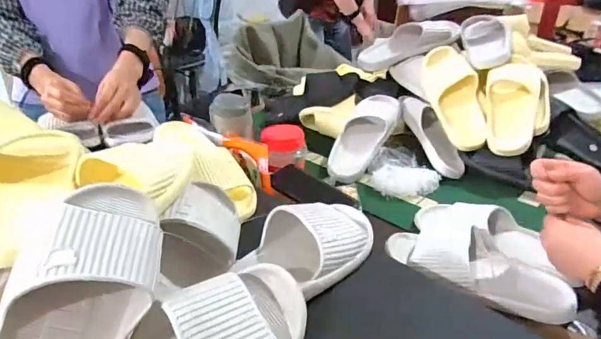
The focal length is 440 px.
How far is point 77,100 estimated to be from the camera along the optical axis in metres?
0.81

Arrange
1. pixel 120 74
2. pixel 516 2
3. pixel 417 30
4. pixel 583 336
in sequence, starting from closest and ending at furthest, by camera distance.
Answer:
pixel 583 336
pixel 120 74
pixel 417 30
pixel 516 2

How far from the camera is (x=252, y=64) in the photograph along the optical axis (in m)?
1.68

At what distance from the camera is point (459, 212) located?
771 millimetres

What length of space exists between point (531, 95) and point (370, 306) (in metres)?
0.70

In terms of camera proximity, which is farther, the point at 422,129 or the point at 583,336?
the point at 422,129

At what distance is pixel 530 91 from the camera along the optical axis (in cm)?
94.9

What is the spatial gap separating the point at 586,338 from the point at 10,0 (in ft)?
3.87

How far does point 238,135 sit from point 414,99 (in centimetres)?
49.8

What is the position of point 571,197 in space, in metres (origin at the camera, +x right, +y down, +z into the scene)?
(0.403, 0.042, 0.651)

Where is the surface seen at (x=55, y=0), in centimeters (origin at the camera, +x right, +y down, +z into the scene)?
(-54.6, -37.5, 97.5)

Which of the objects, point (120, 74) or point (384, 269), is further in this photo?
point (120, 74)

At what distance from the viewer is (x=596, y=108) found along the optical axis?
3.549 ft

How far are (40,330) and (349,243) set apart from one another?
0.34 metres

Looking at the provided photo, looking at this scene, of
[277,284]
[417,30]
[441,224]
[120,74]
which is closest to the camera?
[277,284]

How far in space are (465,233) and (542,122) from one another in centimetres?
43.8

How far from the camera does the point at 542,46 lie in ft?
4.19

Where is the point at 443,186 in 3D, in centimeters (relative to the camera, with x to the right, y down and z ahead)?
(33.4, 3.9, 102.2)

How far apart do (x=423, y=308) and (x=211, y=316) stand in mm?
238

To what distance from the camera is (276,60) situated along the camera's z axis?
5.544ft

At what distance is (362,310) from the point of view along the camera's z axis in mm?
478

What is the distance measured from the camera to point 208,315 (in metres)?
0.38

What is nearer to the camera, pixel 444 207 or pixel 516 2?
pixel 444 207
